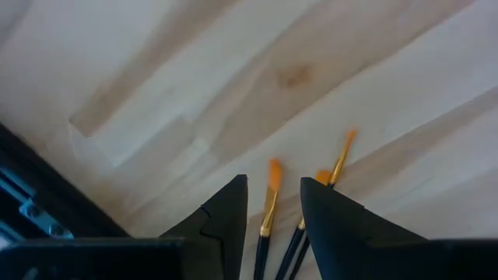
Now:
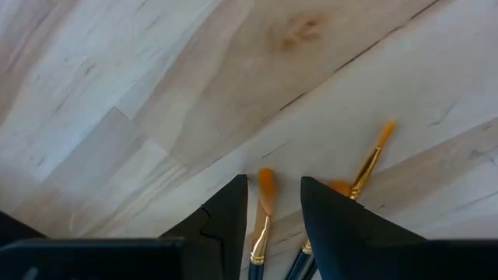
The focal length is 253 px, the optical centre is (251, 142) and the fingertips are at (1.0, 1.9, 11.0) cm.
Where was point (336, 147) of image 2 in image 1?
[319, 146]
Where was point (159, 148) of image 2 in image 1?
[204, 144]
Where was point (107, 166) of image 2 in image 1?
[166, 156]
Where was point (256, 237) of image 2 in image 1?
[265, 214]
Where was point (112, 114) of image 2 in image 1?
[177, 120]
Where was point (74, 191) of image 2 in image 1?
[137, 175]
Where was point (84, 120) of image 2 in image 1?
[157, 122]
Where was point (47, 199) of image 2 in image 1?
[114, 181]
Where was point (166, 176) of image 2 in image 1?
[205, 164]
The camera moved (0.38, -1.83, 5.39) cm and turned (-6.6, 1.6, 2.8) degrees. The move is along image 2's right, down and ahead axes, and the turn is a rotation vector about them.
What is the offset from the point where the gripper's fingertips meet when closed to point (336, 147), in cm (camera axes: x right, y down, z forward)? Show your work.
Same point in image 1: (319, 146)
Lens distortion: small
Corrected for the turn = (319, 146) rotated by (6.6, -1.6, -2.8) degrees = (311, 114)
Shift in y = 114 - 147 = -33 px
Pixels from centre = 114 - 142 = -28 px
Depth = (focal length * move down - pixels from centre * move ahead) / shift = (253 * (-1.83) - (-28) * 5.39) / (-33) = (-462.99 - (-150.92)) / (-33) = -312.07 / (-33) = 9.5 cm
Right of the camera = (x - centre x) * depth / focal length = (336 - 251) * 9.5 / 253 = 3.2 cm
Down from the camera = (y - centre y) * depth / focal length = (147 - 142) * 9.5 / 253 = 0.2 cm
Offset = (right, down, depth) - fingertips = (3.2, 0.2, 9.5) - (1.0, 1.9, 11.0) = (2.2, -1.7, -1.5) cm
Between the fingers? no
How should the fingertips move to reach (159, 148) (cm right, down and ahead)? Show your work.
Same point in image 1: (204, 144)
Lens distortion: small
Corrected for the turn = (204, 144) rotated by (6.6, -1.6, -2.8) degrees = (196, 117)
Shift in x = 196 - 159 = 37 px
Pixels from centre = 196 - 251 = -55 px
Depth = (focal length * move right - pixels from centre * move ahead) / shift = (253 * 0.38 - (-55) * 5.39) / 37 = (96.14 - (-296.45)) / 37 = 392.59 / 37 = 10.6 cm
Right of the camera = (x - centre x) * depth / focal length = (159 - 251) * 10.6 / 253 = -3.9 cm
Down from the camera = (y - centre y) * depth / focal length = (148 - 142) * 10.6 / 253 = 0.3 cm
Offset = (right, down, depth) - fingertips = (-3.9, 0.3, 10.6) - (1.0, 1.9, 11.0) = (-4.9, -1.6, -0.4) cm
Between the fingers? maybe
